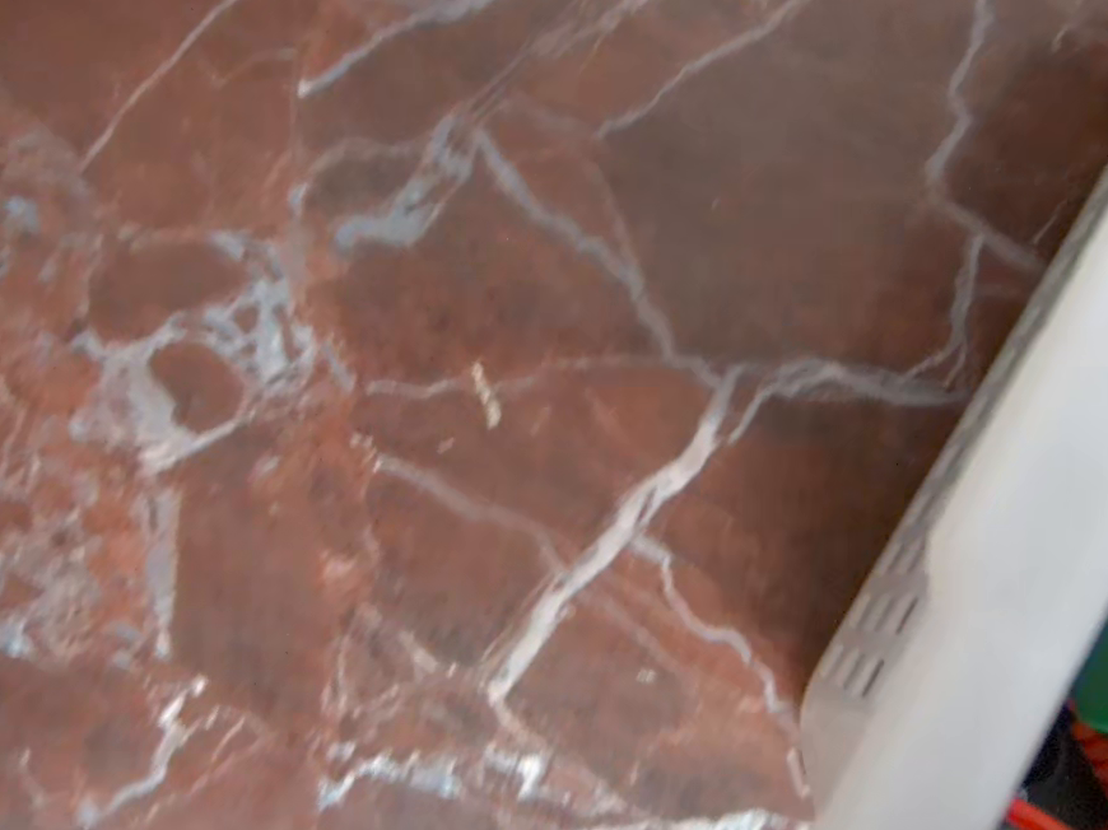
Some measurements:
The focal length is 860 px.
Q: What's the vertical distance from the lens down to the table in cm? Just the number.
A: 17.9
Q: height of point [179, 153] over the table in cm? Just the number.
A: 0.0
